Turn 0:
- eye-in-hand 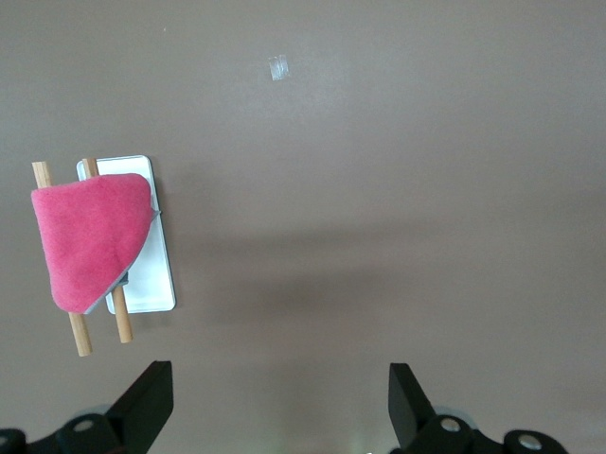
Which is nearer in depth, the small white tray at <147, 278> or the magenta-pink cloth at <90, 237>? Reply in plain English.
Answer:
The small white tray at <147, 278> and the magenta-pink cloth at <90, 237> differ in depth, and the closer of them is the magenta-pink cloth.
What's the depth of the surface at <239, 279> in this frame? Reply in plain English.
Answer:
The range from the camera to the surface at <239, 279> is 57.1 centimeters.
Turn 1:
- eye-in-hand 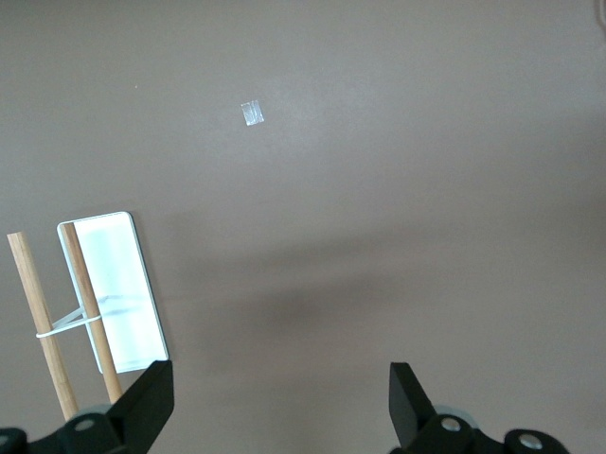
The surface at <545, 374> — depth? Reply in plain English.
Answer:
Looking through the camera, the surface at <545, 374> is about 57.3 centimeters away.
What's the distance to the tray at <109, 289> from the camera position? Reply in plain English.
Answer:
The tray at <109, 289> sits 54.1 centimeters from the camera.
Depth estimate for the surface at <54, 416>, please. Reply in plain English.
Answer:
In this image, the depth of the surface at <54, 416> is roughly 57.5 centimeters.
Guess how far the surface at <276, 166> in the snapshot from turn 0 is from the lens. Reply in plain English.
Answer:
The surface at <276, 166> in the snapshot from turn 0 lies at roughly 53.4 centimeters from the camera.
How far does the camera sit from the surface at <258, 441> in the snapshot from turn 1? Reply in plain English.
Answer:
The range from the camera to the surface at <258, 441> in the snapshot from turn 1 is 58.6 centimeters.
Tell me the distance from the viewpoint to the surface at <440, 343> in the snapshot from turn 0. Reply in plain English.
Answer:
In camera coordinates, the surface at <440, 343> in the snapshot from turn 0 has a depth of 58.8 centimeters.
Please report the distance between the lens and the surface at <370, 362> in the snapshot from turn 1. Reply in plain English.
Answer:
The distance from the camera to the surface at <370, 362> in the snapshot from turn 1 comes out to 56.8 centimeters.
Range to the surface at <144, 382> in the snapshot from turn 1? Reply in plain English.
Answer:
The depth of the surface at <144, 382> in the snapshot from turn 1 is 12.9 centimeters.
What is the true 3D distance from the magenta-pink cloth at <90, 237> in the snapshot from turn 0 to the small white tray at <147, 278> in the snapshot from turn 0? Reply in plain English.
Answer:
Taking depth into account, the magenta-pink cloth at <90, 237> in the snapshot from turn 0 and the small white tray at <147, 278> in the snapshot from turn 0 are 14.4 centimeters apart.
